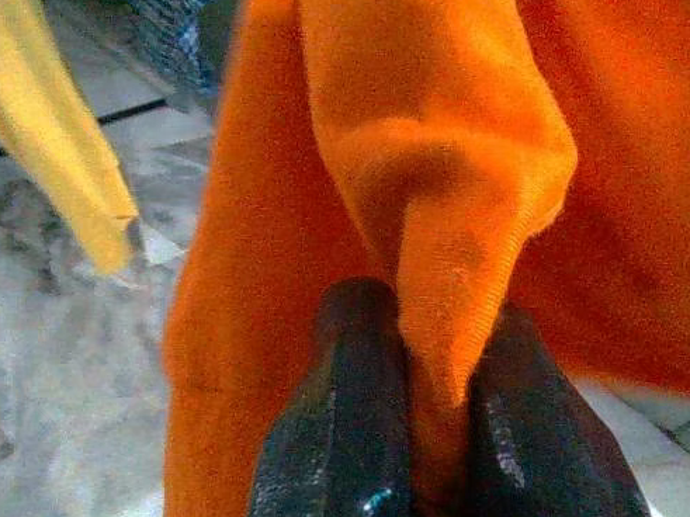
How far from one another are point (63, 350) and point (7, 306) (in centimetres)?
11.9

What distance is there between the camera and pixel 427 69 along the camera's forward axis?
3.08 inches

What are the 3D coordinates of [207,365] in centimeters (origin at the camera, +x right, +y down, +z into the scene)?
(-2.5, 2.0, 10.4)

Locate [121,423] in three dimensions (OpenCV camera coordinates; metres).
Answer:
(-0.306, 0.227, 0.790)

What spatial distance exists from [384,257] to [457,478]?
0.03 metres

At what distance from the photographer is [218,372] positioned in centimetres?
10.3

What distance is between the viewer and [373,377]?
0.06 metres

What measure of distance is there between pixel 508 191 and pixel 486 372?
2.1cm

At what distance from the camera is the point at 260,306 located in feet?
0.33

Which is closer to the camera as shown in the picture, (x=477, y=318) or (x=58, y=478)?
(x=477, y=318)

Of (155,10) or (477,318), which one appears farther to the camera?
(155,10)

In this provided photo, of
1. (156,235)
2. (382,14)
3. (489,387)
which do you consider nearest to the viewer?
(489,387)

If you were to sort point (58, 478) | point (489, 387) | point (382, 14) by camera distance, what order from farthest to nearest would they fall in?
point (58, 478) → point (382, 14) → point (489, 387)

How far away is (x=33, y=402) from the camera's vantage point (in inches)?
31.15

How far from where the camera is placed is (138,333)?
2.901 feet

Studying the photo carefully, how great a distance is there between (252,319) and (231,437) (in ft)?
0.07

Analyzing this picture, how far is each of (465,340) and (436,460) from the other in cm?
1.4

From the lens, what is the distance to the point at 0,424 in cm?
76.5

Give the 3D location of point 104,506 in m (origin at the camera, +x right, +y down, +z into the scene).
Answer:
(-0.300, 0.311, 0.717)

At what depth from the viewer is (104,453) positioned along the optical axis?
76.1 cm

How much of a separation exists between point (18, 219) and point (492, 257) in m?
1.09

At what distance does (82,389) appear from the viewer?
0.81 meters

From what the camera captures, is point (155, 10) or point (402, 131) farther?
point (155, 10)
